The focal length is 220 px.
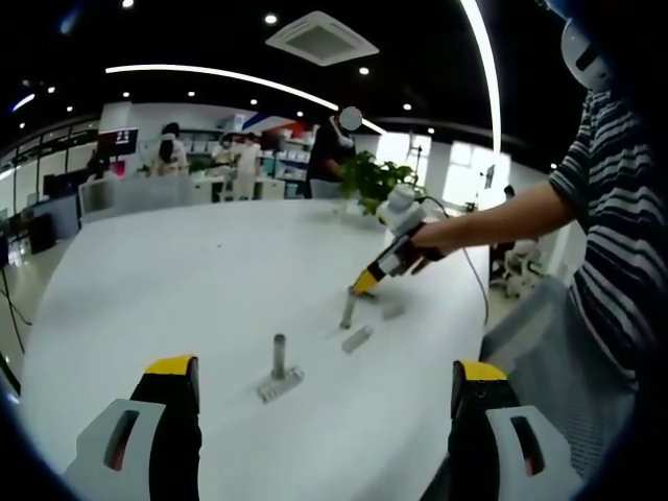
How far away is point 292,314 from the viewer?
12.68 inches

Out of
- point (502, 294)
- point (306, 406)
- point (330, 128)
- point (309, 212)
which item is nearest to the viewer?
point (306, 406)

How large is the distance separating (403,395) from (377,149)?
5.680m

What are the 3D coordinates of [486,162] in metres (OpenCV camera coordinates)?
(3.259, -2.026, 3.429)

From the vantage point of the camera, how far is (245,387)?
188mm

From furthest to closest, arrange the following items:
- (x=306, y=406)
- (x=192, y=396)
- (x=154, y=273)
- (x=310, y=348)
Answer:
1. (x=154, y=273)
2. (x=310, y=348)
3. (x=306, y=406)
4. (x=192, y=396)

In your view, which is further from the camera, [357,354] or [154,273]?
[154,273]

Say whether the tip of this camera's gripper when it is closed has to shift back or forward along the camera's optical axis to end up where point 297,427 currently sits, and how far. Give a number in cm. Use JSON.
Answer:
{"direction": "forward", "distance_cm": 4.3}

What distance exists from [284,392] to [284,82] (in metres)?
5.079

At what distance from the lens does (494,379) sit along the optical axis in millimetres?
70

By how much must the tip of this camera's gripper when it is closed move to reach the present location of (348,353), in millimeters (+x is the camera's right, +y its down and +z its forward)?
(19, 61, 148)

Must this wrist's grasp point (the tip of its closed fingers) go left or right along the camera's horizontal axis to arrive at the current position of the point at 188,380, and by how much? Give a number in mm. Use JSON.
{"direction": "left", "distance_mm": 64}

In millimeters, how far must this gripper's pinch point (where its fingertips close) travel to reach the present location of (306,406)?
113

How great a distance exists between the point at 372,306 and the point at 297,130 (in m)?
5.760

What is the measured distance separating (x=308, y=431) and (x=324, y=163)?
1.520 m

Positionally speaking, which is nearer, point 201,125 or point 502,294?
point 502,294

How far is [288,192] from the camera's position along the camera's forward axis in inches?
190.68

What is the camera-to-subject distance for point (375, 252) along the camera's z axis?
0.653 metres

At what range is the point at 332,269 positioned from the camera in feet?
1.610

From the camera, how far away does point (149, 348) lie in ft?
0.619

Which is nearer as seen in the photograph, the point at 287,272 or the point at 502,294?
the point at 287,272

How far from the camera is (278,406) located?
0.177 meters

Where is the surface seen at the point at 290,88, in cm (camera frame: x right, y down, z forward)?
(-84.3, -361.5, 358.5)

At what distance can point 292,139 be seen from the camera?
484.7cm

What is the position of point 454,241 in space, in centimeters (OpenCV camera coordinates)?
(20.9, -3.0, 33.0)

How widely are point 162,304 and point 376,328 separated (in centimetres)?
34.0

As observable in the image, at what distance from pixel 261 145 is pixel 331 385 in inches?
165.96
